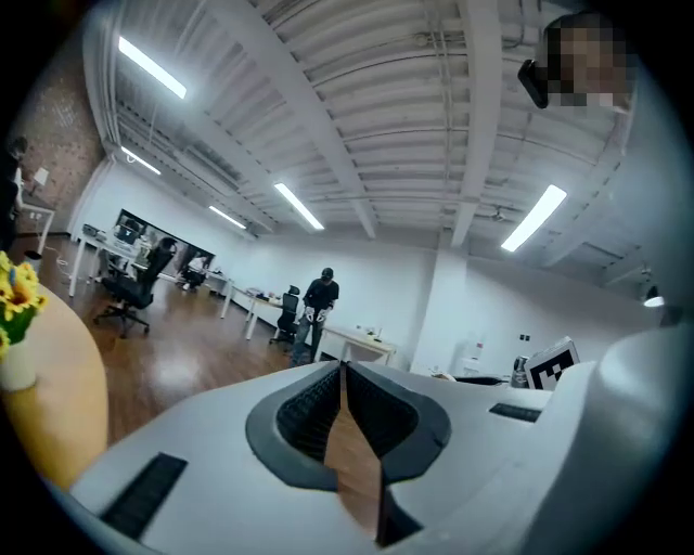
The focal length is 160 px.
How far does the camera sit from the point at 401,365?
2632mm

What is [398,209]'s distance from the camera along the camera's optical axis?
2845 mm

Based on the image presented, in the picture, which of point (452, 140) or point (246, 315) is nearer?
point (452, 140)

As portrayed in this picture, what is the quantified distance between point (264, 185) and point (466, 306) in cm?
438.0

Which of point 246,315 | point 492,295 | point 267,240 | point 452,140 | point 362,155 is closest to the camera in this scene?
point 452,140

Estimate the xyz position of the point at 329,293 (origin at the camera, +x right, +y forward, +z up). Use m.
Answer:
(-0.283, 2.369, -0.228)

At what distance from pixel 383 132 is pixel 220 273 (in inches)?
236.50

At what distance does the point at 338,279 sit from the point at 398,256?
136.5 centimetres

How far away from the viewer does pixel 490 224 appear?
2238mm

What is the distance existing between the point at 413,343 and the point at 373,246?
6.849 feet

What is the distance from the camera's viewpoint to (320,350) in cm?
231.9

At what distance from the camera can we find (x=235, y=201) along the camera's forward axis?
3.904 meters

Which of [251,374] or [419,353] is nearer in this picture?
[251,374]

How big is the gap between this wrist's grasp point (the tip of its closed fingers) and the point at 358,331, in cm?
232.3

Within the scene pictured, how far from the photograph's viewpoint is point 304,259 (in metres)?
4.226

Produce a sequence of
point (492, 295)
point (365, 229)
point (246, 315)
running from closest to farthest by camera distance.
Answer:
point (492, 295), point (365, 229), point (246, 315)

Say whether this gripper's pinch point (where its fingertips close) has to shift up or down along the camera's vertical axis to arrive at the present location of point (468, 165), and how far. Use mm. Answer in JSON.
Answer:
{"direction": "up", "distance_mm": 1258}

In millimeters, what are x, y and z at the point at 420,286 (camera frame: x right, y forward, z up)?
(1315, 2915, -171)

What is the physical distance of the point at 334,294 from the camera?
240.8 centimetres

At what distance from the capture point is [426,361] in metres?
2.363

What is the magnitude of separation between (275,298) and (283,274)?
123.5 centimetres

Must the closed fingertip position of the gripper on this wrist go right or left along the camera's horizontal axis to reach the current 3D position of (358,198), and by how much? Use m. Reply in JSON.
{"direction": "right", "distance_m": 0.132}

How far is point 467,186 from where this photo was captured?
60.11 inches

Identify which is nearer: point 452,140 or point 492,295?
point 452,140

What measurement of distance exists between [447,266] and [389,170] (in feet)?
6.045

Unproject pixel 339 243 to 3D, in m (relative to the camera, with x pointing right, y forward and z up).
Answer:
(-0.211, 3.916, 0.819)

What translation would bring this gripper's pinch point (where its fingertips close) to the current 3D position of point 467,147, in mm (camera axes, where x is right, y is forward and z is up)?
(1240, 1137, 1415)
